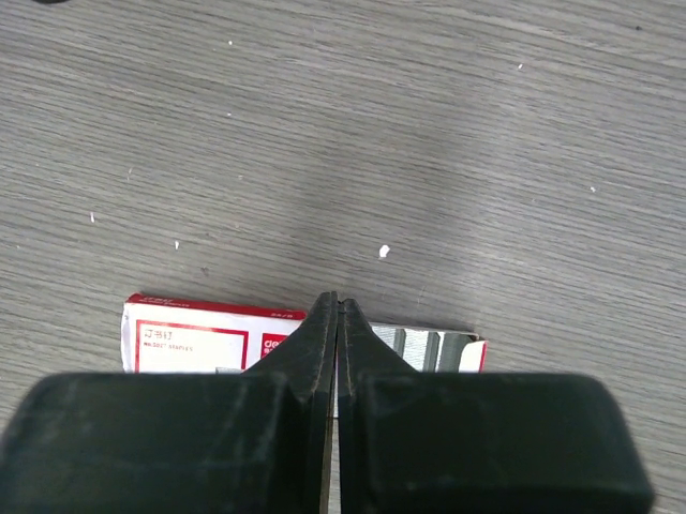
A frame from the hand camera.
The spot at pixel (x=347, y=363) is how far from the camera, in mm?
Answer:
86
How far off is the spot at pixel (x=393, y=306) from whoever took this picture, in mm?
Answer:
164
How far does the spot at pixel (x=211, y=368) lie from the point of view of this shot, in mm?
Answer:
155
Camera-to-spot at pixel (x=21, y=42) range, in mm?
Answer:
156
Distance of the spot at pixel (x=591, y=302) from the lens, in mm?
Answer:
162
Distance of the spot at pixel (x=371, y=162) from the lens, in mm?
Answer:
158
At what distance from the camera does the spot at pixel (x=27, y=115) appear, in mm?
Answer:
159
